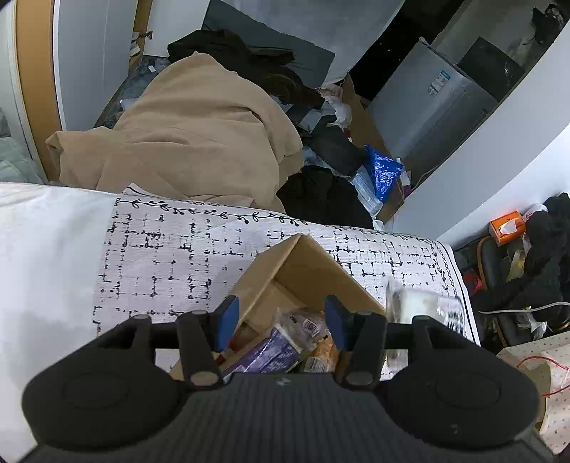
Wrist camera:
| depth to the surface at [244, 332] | 27.2cm |
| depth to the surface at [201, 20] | 102.9cm |
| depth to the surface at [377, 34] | 124.8cm |
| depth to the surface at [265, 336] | 22.7cm |
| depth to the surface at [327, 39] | 132.0cm |
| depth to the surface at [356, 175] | 117.8cm |
